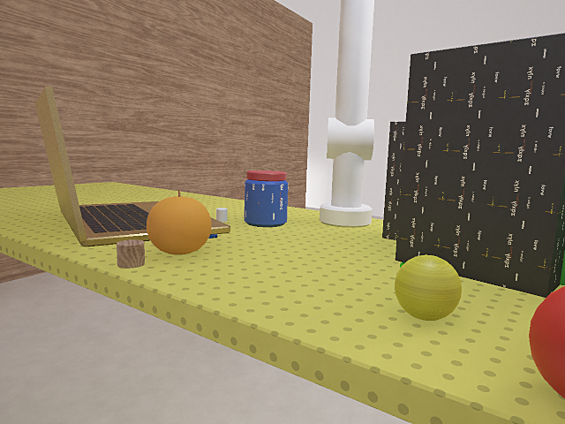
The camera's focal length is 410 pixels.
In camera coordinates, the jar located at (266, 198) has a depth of 72.5 centimetres.
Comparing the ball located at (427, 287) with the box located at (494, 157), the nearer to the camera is the ball.
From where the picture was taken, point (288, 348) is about 31.8 centimetres away.
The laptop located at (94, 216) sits 72.5 centimetres from the camera.
